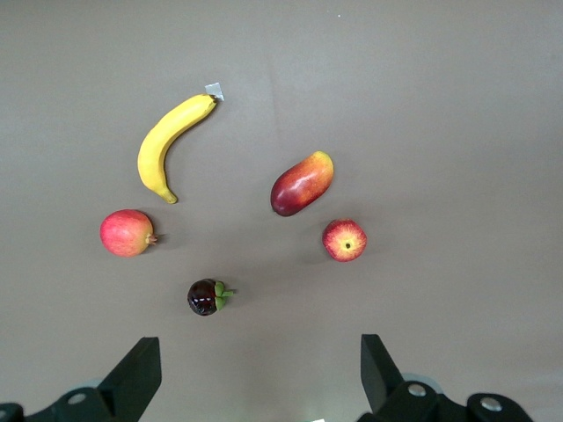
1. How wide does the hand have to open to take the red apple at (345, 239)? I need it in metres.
0.070 metres.
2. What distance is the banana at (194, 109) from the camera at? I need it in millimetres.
521 millimetres.
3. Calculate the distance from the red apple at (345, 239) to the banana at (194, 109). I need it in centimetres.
30.7 centimetres.
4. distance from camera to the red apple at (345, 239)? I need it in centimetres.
53.5 centimetres.
